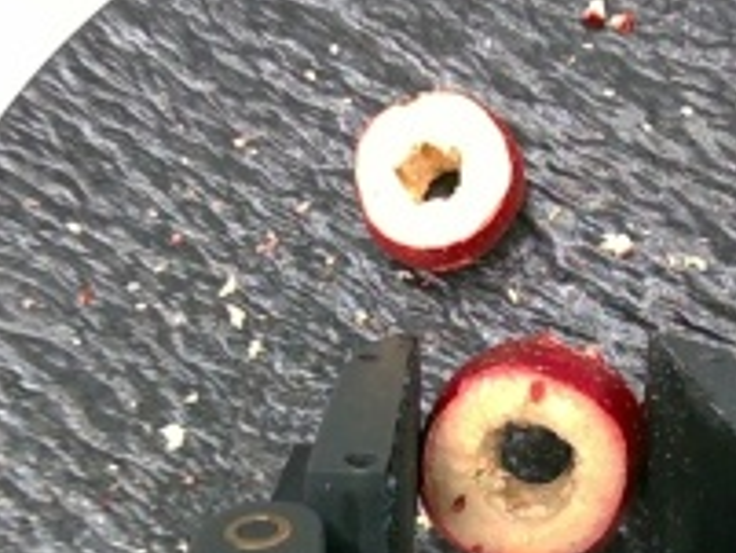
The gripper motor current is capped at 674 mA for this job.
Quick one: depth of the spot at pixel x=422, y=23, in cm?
15.2 centimetres.
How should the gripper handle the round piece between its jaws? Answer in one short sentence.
Close the jaws gently on its sides so it isn't crushed.
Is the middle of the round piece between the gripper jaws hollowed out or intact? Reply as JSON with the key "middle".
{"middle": "hollowed out"}
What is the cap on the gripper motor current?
674 mA
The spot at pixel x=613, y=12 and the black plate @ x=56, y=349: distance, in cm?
12.1 centimetres.
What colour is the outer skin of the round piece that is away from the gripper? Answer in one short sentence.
Its outer skin is red.
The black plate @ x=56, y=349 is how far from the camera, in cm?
15.9 centimetres.
